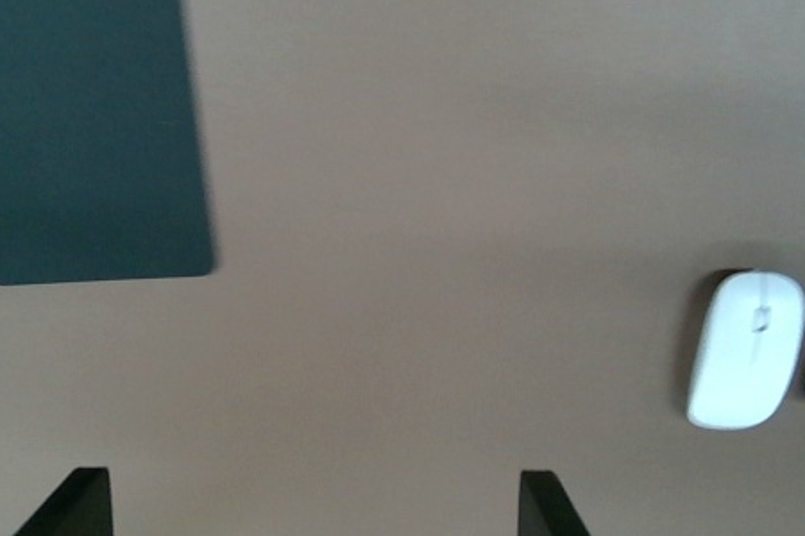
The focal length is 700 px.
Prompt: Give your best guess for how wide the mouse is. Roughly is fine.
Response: Looks like 6 cm.

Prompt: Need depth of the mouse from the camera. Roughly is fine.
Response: About 43 cm.

